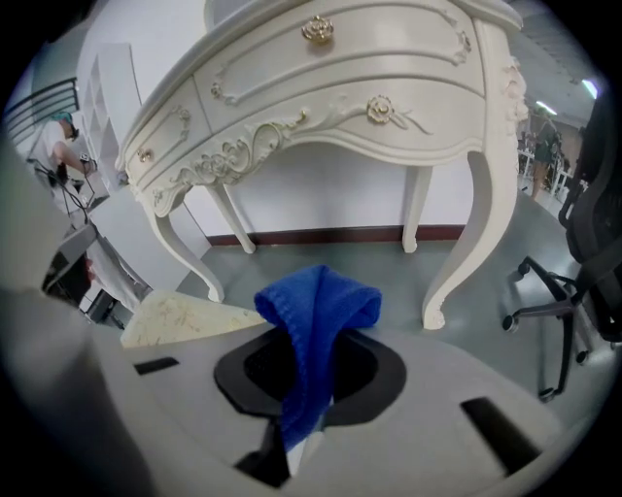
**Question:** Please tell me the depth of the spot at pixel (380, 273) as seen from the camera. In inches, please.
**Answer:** About 24.7 in.

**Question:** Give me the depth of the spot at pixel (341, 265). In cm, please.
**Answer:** Approximately 71.6 cm.

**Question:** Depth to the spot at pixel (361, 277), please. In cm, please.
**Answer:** 64.2 cm from the camera.

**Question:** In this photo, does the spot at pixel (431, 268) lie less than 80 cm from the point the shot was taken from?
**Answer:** yes

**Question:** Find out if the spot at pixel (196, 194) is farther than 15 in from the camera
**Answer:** yes

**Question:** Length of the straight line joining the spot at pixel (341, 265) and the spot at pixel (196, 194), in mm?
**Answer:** Approximately 1029 mm.

